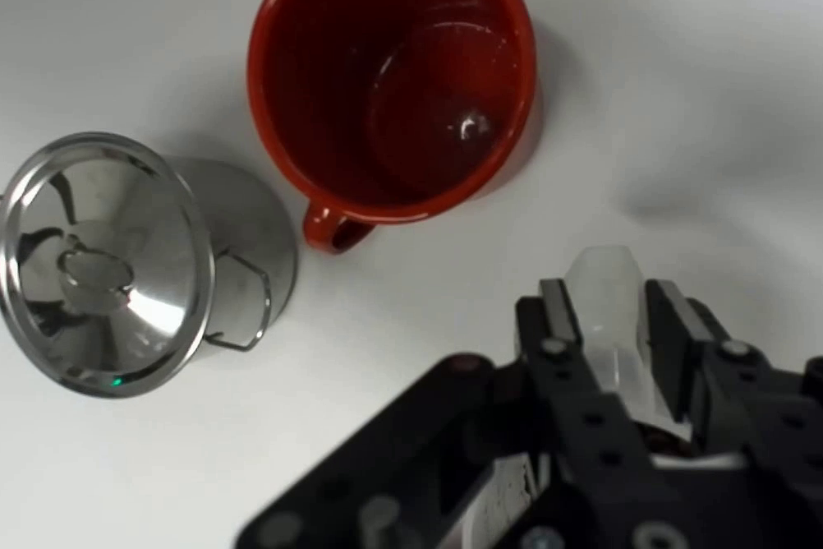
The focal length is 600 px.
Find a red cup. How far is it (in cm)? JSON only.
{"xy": [393, 58], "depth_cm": 26.4}
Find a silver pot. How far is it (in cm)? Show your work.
Location: (137, 242)
Opposite edges: (91, 133), (185, 363)
Span in the image = √((185 − 91)² + (363 − 133)²) = 248 px
True span ≈ 9.2 cm
Depth = focal length × true span ÷ span in the image = 600 × 9.2 ÷ 248 = 22.3 cm
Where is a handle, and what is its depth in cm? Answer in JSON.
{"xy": [334, 233], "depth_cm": 21.5}
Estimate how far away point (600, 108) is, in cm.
25.2
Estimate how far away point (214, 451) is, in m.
0.305
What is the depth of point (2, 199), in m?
0.233
